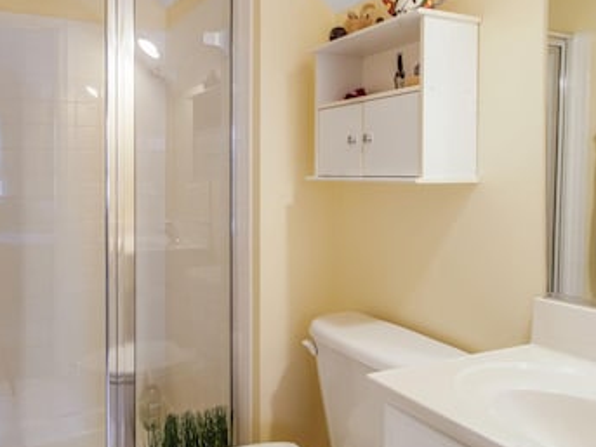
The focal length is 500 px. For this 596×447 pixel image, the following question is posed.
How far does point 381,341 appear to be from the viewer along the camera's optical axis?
1.53m

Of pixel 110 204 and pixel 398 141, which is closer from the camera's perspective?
pixel 398 141

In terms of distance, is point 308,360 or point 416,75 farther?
point 308,360

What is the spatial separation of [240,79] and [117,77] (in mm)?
453

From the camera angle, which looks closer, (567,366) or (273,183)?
(567,366)

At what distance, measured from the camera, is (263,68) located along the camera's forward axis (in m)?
1.75

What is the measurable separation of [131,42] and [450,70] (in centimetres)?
103

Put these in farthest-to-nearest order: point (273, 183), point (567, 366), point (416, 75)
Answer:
point (273, 183)
point (416, 75)
point (567, 366)

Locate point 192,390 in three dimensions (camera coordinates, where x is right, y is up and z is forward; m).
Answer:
(-0.42, -0.64, 1.93)

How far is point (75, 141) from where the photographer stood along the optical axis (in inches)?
74.7

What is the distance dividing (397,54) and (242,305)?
1009 millimetres

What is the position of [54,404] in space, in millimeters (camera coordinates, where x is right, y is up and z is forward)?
(-1034, -767, 2020)

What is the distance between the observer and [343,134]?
5.26 ft

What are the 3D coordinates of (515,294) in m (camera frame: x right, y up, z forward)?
(0.53, -0.18, 1.41)

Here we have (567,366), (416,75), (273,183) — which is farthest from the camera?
(273,183)

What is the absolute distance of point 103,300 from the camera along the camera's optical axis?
5.99ft

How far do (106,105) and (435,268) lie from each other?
119 centimetres

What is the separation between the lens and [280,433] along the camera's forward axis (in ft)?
6.19

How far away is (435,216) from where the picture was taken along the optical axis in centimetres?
161

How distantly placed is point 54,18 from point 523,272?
6.13 feet

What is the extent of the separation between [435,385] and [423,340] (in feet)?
1.73

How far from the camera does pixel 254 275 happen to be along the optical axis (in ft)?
5.99

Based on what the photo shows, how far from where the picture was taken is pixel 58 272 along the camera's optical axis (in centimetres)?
202
